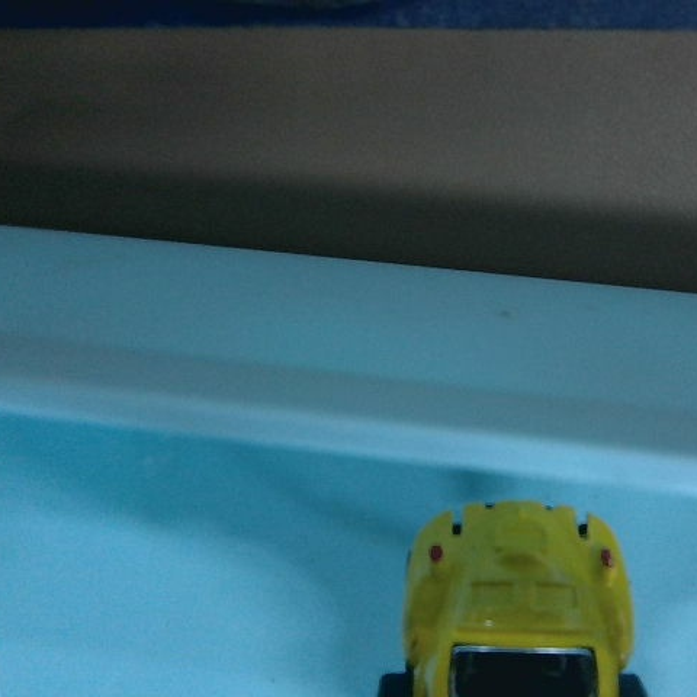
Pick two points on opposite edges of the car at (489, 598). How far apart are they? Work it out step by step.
Real size ≈ 4.5 cm
Edges: (405, 598), (630, 598)
Size in pixels = 630 - 405 = 225 px
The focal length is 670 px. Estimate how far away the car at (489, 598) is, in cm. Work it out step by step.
Depth = focal length · real size / size in pixels = 670 · 4.5 / 225 = 13.4 cm
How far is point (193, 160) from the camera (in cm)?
16.4
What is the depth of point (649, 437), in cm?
7.1
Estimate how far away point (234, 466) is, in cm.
18.9
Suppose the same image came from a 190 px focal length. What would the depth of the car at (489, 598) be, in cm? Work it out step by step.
Depth = focal length · real size / size in pixels = 190 · 4.5 / 225 = 3.8 cm
